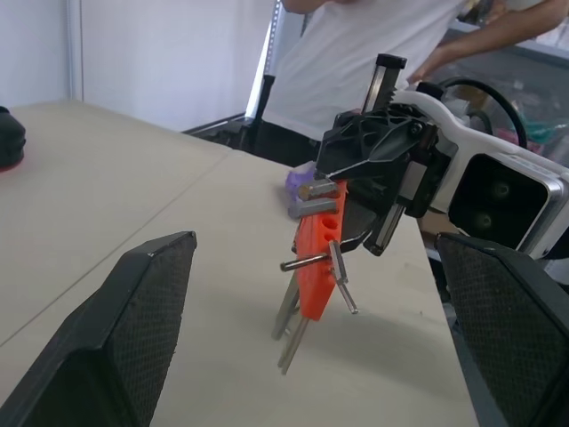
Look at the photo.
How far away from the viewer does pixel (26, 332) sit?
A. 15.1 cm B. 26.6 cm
B. 26.6 cm
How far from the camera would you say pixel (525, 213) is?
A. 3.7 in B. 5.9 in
B. 5.9 in
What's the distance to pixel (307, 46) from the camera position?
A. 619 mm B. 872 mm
B. 872 mm
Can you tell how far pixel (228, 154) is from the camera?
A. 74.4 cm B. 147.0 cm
A. 74.4 cm
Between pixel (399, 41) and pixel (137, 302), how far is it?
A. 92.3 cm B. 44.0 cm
A. 92.3 cm
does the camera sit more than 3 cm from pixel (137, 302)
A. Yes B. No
A. Yes
